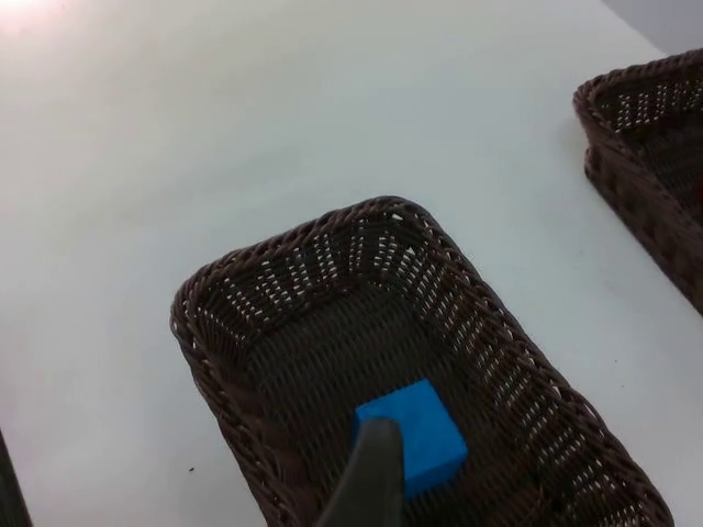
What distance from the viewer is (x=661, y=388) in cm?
48.0

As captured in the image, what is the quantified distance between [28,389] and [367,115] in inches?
14.25

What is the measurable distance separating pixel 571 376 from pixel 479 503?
0.407 ft

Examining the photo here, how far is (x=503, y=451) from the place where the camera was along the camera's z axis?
1.418 feet

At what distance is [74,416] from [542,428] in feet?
0.975

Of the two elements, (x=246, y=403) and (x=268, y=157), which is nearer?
(x=246, y=403)

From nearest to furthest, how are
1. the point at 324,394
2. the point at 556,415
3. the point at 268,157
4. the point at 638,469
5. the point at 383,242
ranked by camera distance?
1. the point at 638,469
2. the point at 556,415
3. the point at 324,394
4. the point at 383,242
5. the point at 268,157

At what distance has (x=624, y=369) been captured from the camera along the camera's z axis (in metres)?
0.487

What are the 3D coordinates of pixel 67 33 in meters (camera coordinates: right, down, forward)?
(-0.270, -0.238, 0.646)

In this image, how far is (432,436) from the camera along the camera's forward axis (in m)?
0.381

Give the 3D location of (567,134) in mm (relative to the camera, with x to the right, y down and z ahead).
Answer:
(200, -136, 622)

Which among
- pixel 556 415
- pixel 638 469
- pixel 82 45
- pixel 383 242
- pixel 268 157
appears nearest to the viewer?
pixel 638 469

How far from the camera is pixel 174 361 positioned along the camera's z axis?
18.25 inches

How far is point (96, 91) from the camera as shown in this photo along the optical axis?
605 millimetres

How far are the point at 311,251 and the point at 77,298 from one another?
17.4cm

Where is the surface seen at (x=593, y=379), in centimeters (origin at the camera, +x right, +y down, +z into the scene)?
(17.4, 6.9, 48.0)

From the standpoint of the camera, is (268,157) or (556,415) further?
(268,157)

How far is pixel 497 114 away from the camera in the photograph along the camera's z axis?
2.067ft

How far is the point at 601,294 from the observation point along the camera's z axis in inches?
20.55

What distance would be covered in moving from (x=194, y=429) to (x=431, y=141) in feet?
1.078

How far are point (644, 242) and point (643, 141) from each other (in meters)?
0.111

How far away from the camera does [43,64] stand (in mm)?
620
